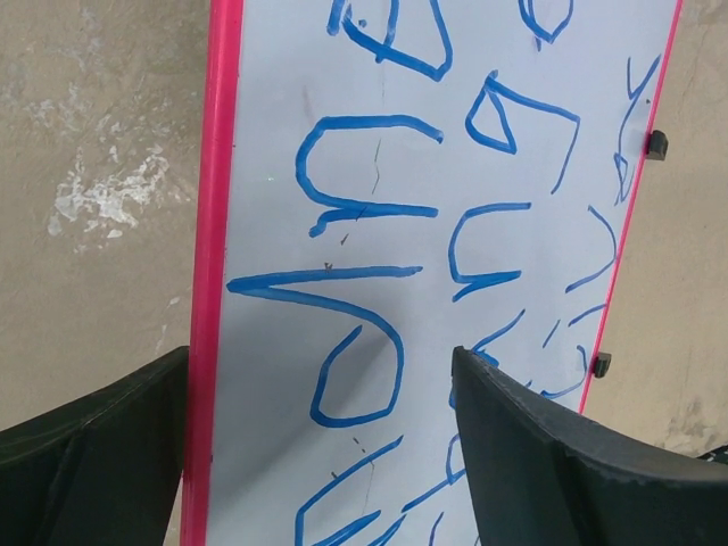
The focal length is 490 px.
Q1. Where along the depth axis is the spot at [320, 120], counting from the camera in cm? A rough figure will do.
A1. approx. 13 centimetres

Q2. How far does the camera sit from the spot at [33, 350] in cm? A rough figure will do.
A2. approx. 29 centimetres

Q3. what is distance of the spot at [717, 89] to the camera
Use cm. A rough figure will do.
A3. approx. 35 centimetres

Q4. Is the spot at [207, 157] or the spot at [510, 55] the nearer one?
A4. the spot at [207, 157]

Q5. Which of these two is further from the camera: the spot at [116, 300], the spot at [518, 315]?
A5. the spot at [116, 300]

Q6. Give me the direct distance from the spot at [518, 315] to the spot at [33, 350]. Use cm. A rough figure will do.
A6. approx. 28 centimetres

